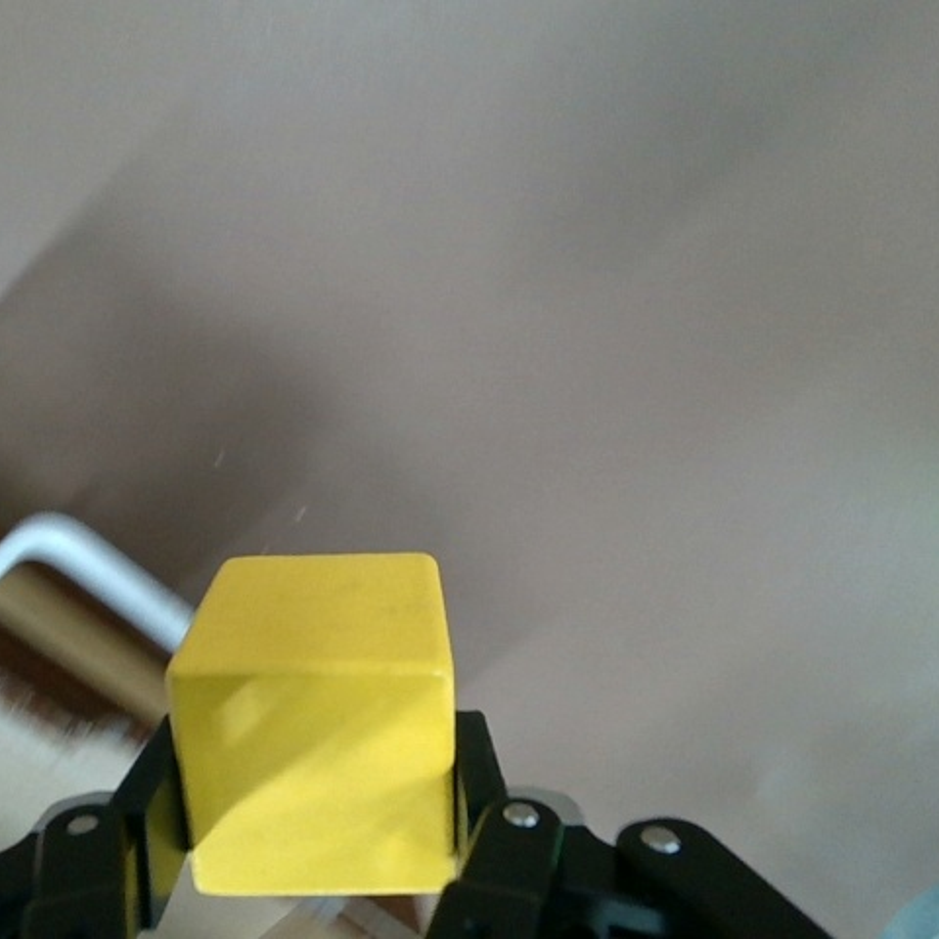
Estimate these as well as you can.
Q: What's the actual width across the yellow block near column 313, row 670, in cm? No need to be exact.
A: 5 centimetres
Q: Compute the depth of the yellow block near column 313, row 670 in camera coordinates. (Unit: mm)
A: 128 millimetres
